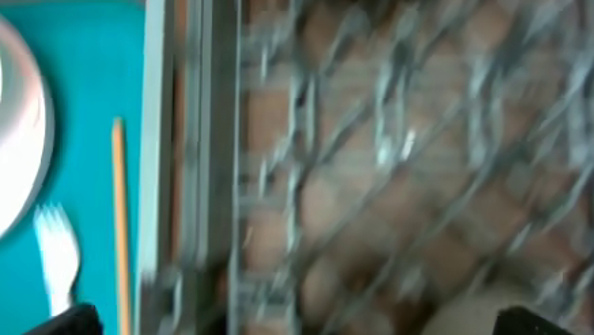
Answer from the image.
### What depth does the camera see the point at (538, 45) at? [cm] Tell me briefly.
About 24.1 cm.

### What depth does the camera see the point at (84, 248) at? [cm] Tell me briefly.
About 30.0 cm.

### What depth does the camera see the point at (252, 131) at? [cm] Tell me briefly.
About 27.6 cm.

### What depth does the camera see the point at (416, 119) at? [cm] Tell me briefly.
About 25.5 cm.

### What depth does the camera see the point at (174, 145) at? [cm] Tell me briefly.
About 21.6 cm.

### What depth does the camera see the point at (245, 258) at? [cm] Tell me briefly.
About 27.5 cm.

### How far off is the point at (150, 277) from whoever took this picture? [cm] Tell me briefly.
I'd estimate 18.7 cm.

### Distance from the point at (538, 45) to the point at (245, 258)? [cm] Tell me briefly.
20.9 cm

